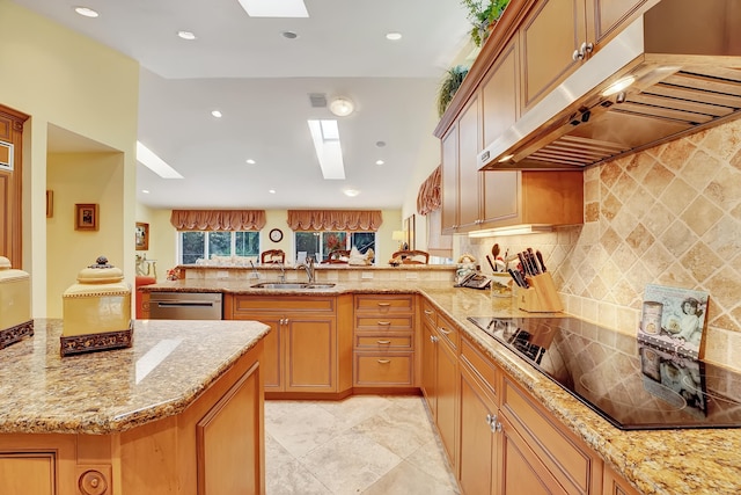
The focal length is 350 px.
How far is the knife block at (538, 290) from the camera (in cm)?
173.5
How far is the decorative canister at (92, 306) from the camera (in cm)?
95.8
